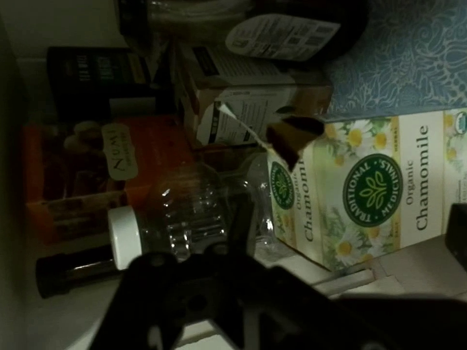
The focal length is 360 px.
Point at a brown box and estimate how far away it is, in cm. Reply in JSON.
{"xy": [255, 102], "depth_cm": 31.1}
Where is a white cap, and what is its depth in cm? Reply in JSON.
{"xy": [126, 238], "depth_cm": 21.8}
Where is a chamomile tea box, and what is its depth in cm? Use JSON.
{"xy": [391, 180], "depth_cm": 19.7}
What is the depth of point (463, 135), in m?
0.221
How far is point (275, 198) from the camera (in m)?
0.232
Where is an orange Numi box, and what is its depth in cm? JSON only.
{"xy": [109, 166], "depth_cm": 30.0}
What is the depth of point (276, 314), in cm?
8.4
